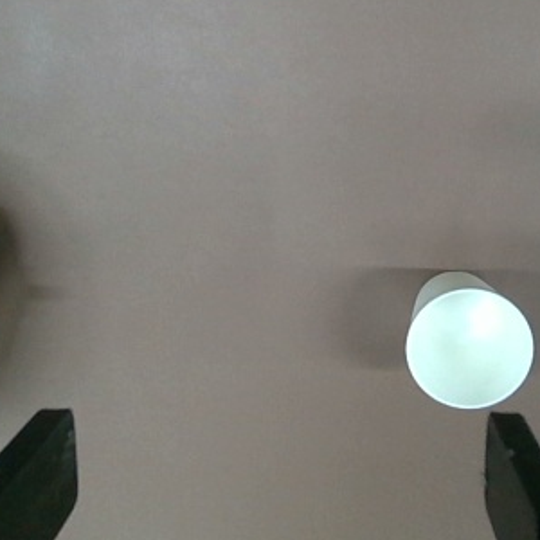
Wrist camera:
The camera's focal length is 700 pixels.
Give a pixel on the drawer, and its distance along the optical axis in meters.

I can't see the drawer here.

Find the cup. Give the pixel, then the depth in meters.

[468, 341], 0.42 m

